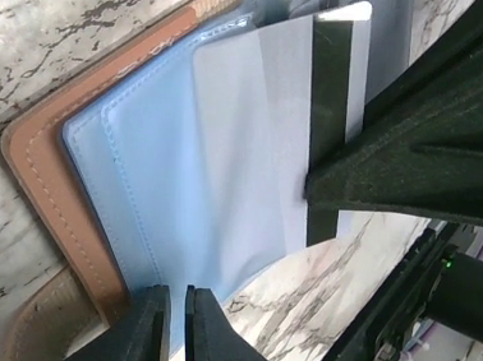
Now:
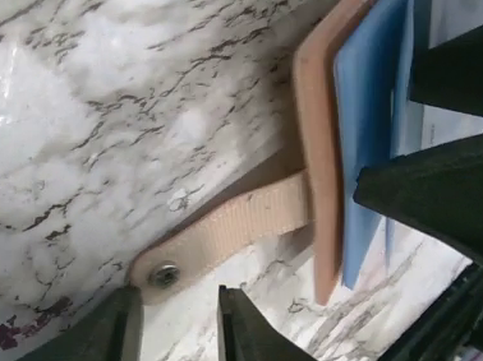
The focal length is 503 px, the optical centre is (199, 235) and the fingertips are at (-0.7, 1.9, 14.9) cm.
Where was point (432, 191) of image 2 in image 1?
[374, 171]
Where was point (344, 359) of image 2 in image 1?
[297, 350]
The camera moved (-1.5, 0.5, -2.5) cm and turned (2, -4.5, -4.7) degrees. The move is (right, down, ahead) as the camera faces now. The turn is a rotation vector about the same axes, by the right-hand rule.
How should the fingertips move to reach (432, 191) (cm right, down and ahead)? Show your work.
In image 1: (374, 171)
Lens distortion: small
With the camera's turn undone = (374, 171) rotated by (-2, 4.5, 4.7) degrees = (423, 204)
Parallax in y = 204 − 191 = 13 px
Pixels from centre = 204 − 235 = -31 px
Depth = (focal length × move down − pixels from centre × move ahead) / parallax = (503 × 0.5 − (-31) × (-2.5)) / 13 = (251.5 − 77.5) / 13 = 174 / 13 = 13.4 cm
Right of the camera = (x − centre x) × depth / focal length = (432 − 199) × 13.4 / 503 = 6.2 cm
Down from the camera = (y − centre y) × depth / focal length = (191 − 235) × 13.4 / 503 = -1.2 cm
From the fingertips = (right, down, depth) − fingertips = (6.2, -1.2, 13.4) − (-0.7, 1.9, 14.9) = (6.9, -3.1, -1.5) cm
Between the fingers? no
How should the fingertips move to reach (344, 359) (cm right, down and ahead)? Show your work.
In image 1: (297, 350)
Lens distortion: small
With the camera's turn undone = (297, 350) rotated by (-2, 4.5, 4.7) degrees = (329, 380)
Parallax in y = 380 − 359 = 21 px
Pixels from centre = 380 − 235 = 145 px
Depth = (focal length × move down − pixels from centre × move ahead) / parallax = (503 × 0.5 − 145 × (-2.5)) / 21 = (251.5 − (-362.5)) / 21 = 614 / 21 = 29.2 cm
Right of the camera = (x − centre x) × depth / focal length = (344 − 199) × 29.2 / 503 = 8.4 cm
Down from the camera = (y − centre y) × depth / focal length = (359 − 235) × 29.2 / 503 = 7.2 cm
From the fingertips = (right, down, depth) − fingertips = (8.4, 7.2, 29.2) − (-0.7, 1.9, 14.9) = (9.1, 5.3, 14.3) cm
Between the fingers? no
